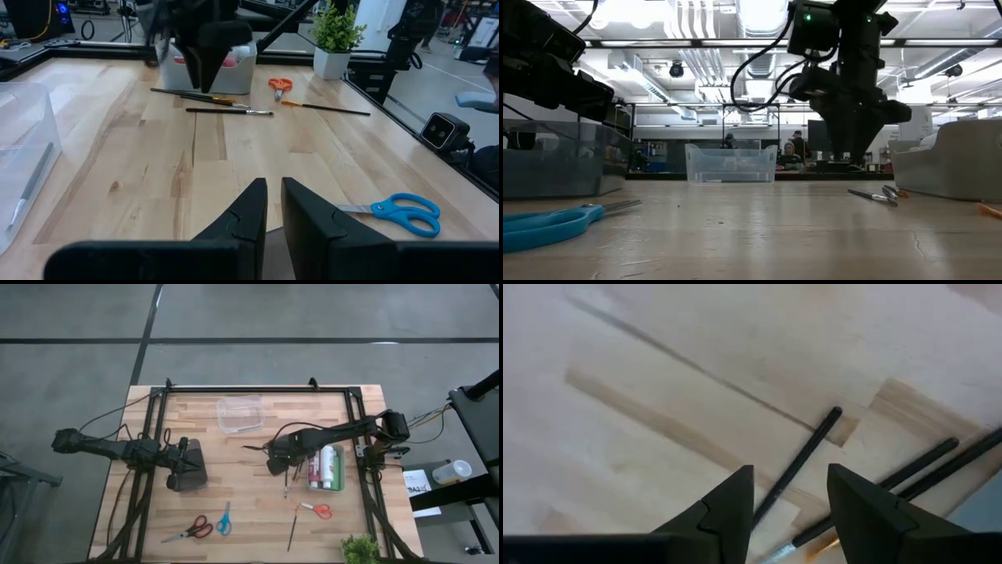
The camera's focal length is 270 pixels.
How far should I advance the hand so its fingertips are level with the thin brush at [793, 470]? 4.2 centimetres.
